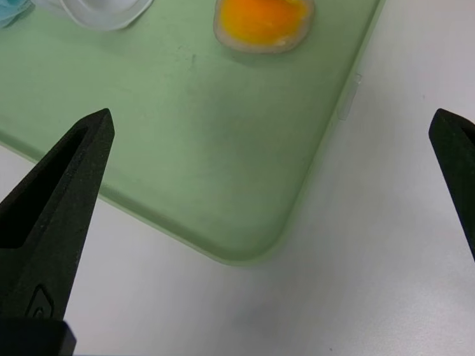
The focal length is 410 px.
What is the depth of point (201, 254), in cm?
26.6
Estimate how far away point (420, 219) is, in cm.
23.4
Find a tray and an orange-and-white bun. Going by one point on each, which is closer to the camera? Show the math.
Tray: pixel (223, 113), depth ≈ 27.8 cm
Orange-and-white bun: pixel (263, 11), depth ≈ 24.0 cm
Compare the depths: 24.0 < 27.8
Closer to the camera: orange-and-white bun
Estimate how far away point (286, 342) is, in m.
0.243
